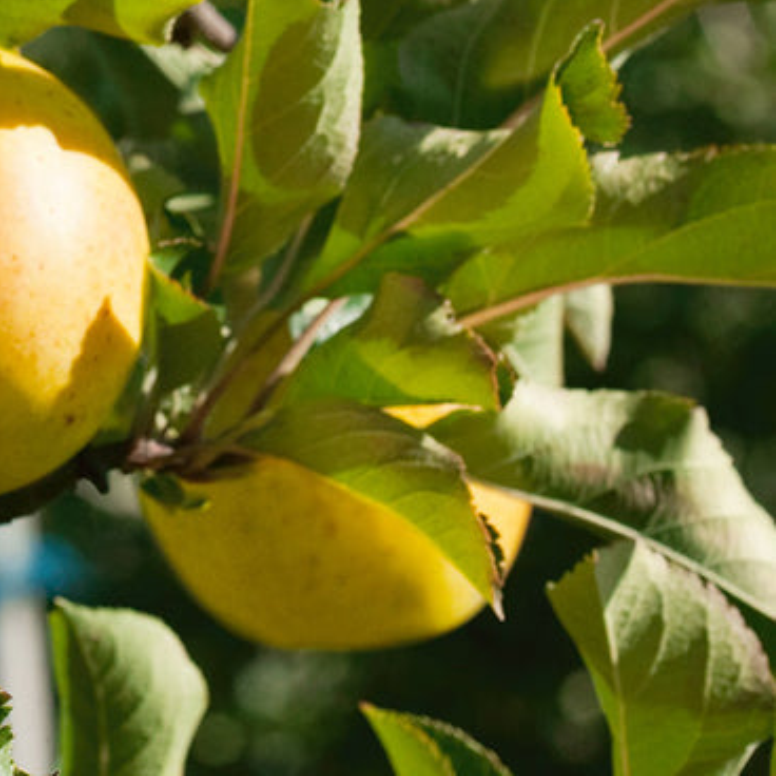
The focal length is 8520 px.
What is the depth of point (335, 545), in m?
1.335
